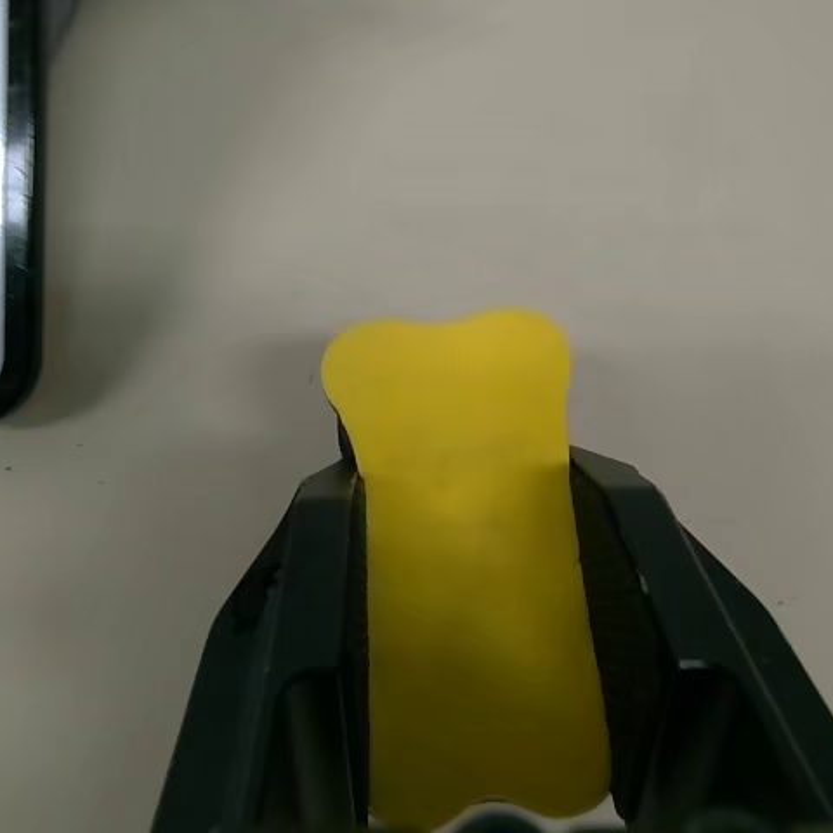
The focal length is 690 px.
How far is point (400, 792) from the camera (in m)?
0.076
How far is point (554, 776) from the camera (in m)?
0.074
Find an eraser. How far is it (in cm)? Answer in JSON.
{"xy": [467, 575], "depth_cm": 8.4}
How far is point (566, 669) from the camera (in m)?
0.079
